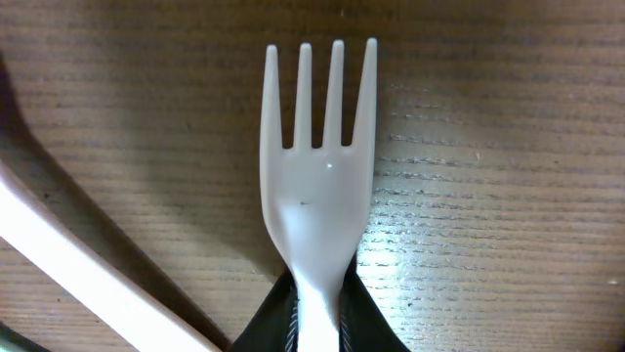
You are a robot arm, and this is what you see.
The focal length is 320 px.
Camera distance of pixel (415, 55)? Roughly 6.2 cm from the viewpoint.
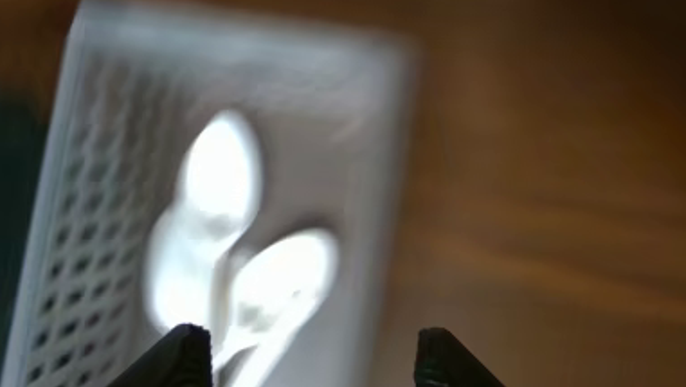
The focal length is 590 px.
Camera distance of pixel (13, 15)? Roughly 31.6 cm from the viewpoint.
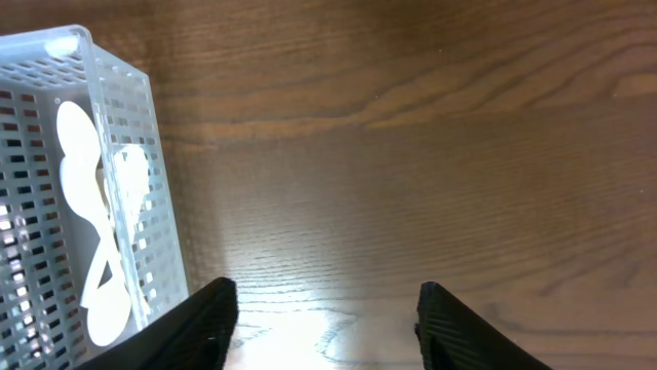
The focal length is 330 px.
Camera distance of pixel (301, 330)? Roughly 32.9 cm from the viewpoint.
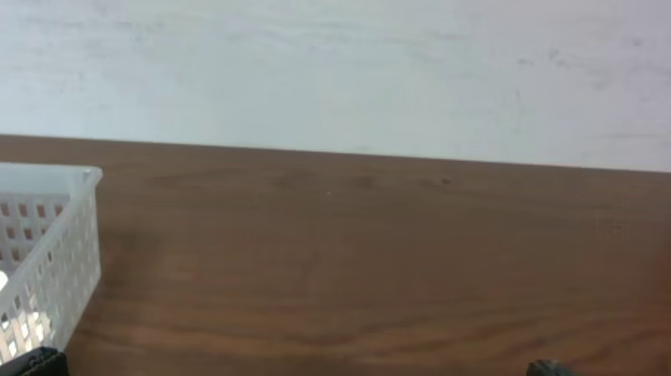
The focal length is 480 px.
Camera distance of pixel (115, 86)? Roughly 56.7 cm from the viewpoint.
